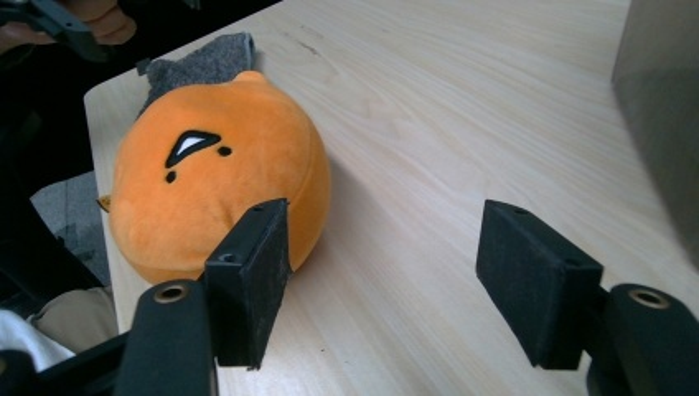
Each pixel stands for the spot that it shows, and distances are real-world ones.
How far does the point at (58, 35) sit from the point at (253, 218)?
228 mm
How far from the camera would you say the point at (609, 40) is?
320 mm
Tell which is farther away: the point at (192, 169) or the point at (58, 35).
the point at (58, 35)
So how far away from us is the point at (391, 268) in this picture?
216 mm
Depth of the point at (137, 370) from the viewer?
49 mm
